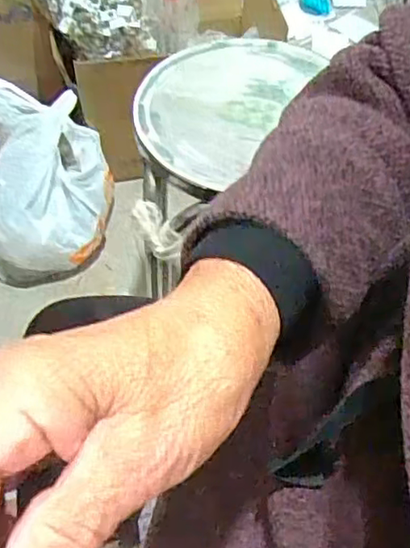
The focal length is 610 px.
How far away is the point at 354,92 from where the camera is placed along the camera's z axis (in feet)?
1.003

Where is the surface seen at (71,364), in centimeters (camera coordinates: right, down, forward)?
(-3.9, 2.6, 17.7)

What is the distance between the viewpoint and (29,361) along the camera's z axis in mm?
175

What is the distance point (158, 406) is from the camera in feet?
0.597

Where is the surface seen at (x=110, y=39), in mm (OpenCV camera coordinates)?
(-163, -405, 1087)

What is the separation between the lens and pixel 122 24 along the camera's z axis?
3.554ft

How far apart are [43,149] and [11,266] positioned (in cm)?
22.1

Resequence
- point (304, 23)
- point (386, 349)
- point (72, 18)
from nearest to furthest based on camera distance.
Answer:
point (386, 349), point (72, 18), point (304, 23)

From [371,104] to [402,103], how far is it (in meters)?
0.015

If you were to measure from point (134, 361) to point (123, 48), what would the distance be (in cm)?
101.7

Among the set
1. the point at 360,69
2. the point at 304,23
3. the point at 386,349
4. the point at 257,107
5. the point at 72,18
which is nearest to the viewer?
the point at 360,69

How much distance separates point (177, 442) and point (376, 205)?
0.151 meters

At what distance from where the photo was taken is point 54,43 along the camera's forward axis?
42.73 inches

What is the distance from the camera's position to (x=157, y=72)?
31.35 inches

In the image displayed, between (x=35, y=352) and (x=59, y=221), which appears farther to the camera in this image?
(x=59, y=221)

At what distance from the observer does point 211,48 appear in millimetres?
835

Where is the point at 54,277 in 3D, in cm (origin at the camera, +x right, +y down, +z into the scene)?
(-28.4, 0.8, 117.2)

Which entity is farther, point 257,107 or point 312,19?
point 312,19

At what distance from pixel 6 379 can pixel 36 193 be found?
947 millimetres

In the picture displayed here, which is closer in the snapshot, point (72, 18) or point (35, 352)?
point (35, 352)

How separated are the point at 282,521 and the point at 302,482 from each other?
0.024 metres

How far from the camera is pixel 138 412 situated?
17.9 cm

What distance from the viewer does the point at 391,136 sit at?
28.7 centimetres
